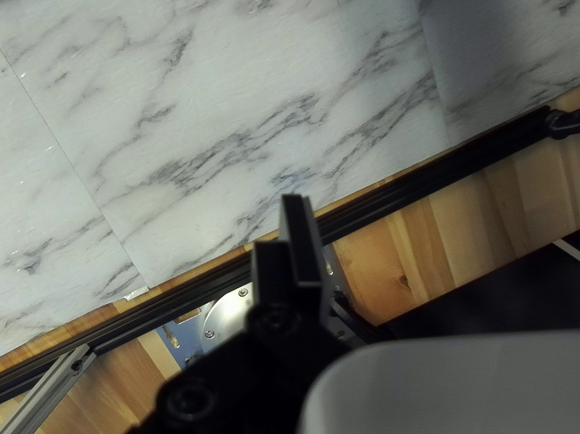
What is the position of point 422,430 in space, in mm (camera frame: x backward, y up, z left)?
(-71, -25, -15)

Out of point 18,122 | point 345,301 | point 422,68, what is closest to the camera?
point 18,122

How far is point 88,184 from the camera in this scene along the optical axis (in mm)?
461

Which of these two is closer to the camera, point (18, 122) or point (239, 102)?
point (18, 122)

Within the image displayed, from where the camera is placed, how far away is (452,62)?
50.6 cm

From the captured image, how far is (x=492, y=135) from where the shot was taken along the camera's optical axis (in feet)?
1.808

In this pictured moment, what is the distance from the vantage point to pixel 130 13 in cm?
41.1

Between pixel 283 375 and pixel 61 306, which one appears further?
pixel 61 306

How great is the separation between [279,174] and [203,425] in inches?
16.59

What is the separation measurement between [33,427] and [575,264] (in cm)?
81.5

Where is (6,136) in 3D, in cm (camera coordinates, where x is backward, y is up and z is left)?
(-42.4, 6.2, 22.0)

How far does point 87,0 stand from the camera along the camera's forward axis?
15.71 inches

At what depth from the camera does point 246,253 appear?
1.764 ft

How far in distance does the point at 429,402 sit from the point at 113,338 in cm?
49.6

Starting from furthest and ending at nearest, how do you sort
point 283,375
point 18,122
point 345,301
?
1. point 345,301
2. point 18,122
3. point 283,375

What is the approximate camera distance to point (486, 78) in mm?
522

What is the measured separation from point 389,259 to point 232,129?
221 millimetres

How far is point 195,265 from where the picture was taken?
52.5cm

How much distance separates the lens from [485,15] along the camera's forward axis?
49.4cm

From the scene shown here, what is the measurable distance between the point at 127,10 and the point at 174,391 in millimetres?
378

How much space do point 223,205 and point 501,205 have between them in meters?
0.284

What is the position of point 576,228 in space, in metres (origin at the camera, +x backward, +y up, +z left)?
(-0.643, -0.012, -0.298)

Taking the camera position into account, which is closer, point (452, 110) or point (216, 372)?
point (216, 372)
